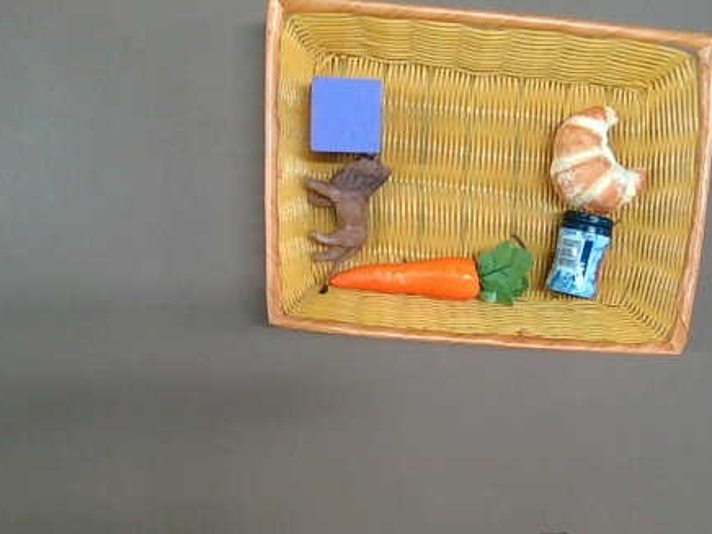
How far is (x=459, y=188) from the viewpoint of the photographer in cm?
62.3

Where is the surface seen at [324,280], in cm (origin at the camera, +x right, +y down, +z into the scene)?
(-3.0, 1.4, 62.3)

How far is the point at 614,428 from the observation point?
64.1cm

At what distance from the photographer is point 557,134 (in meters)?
0.594

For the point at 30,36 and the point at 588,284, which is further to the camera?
the point at 30,36

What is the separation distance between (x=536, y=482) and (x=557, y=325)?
0.598 feet

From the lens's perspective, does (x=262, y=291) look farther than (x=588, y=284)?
Yes

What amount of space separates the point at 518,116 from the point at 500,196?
7.8cm

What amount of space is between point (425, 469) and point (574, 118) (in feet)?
1.245

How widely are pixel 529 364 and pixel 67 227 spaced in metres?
0.479

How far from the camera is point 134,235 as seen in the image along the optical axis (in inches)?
24.96

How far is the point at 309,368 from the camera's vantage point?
0.642m

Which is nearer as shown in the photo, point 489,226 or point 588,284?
point 588,284

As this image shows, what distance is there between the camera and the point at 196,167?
627 millimetres

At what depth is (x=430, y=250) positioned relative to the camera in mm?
629

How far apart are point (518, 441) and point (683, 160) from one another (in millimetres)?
320

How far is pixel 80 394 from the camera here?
0.649m

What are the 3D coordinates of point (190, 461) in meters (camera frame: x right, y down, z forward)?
(-0.172, 0.202, 0.653)

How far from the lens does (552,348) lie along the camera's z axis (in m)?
0.634

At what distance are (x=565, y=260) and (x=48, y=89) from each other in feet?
1.684

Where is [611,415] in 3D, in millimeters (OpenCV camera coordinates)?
(269, 156, 640)
